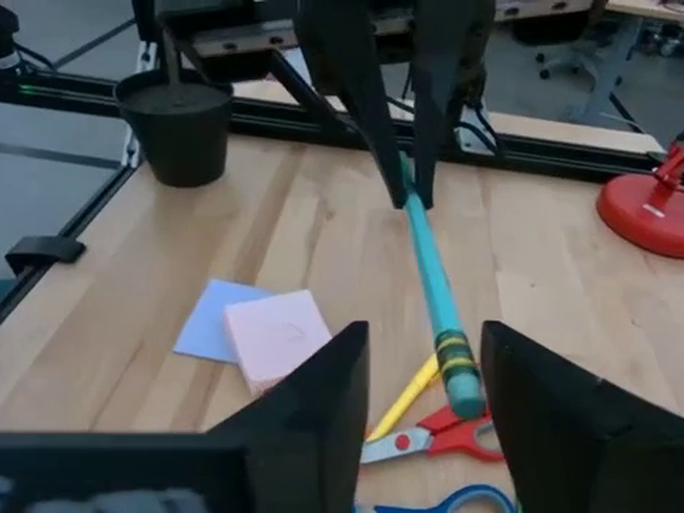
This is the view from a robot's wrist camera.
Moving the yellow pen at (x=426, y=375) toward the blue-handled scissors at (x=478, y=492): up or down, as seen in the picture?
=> down
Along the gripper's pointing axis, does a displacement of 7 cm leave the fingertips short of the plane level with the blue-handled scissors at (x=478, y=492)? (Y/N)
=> Y
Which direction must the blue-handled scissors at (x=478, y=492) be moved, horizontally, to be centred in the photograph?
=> left
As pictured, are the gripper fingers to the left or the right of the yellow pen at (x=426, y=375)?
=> left
